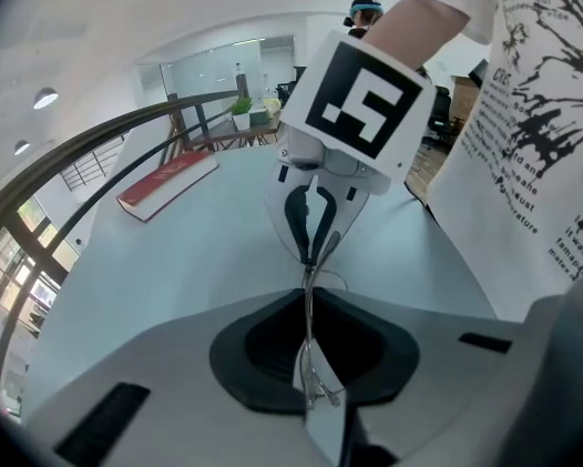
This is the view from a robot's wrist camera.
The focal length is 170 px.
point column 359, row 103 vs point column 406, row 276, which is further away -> point column 406, row 276
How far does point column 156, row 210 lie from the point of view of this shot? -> ~349 millimeters
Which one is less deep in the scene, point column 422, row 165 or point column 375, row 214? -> point column 375, row 214
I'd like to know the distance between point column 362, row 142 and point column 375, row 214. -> ~197 millimeters
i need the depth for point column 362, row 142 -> ~99 millimeters
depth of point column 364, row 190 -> ~137 millimeters
